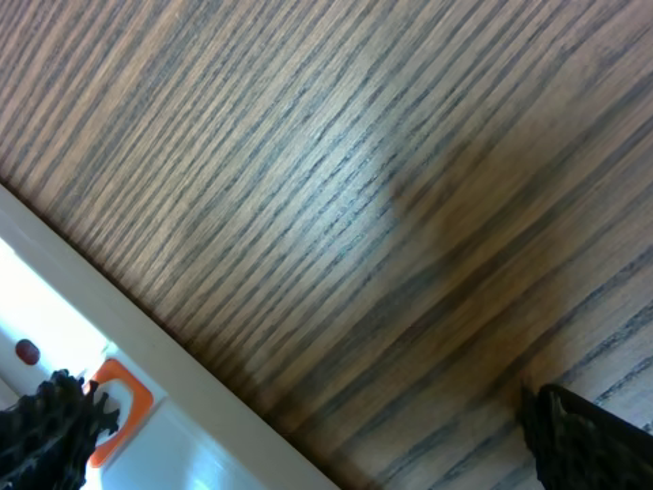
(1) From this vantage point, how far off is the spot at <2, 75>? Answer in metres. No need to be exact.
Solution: About 0.13 m.
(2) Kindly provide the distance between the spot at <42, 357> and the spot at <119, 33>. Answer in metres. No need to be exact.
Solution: Around 0.08 m.
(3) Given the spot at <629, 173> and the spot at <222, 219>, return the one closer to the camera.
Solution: The spot at <629, 173> is nearer.
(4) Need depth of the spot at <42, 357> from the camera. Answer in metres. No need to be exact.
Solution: Roughly 0.10 m.
